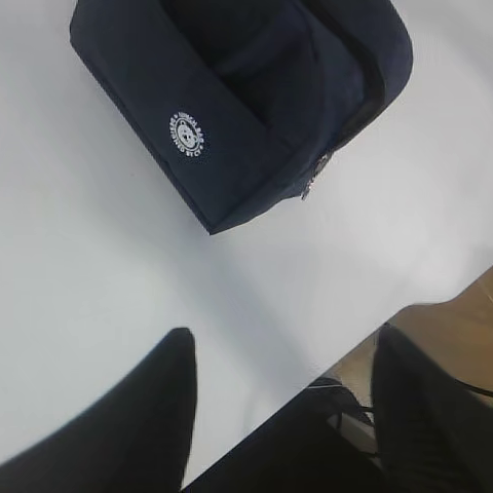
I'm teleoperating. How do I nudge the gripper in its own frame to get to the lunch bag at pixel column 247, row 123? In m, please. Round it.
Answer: left 0.03 metres, up 0.02 metres, forward 0.27 metres
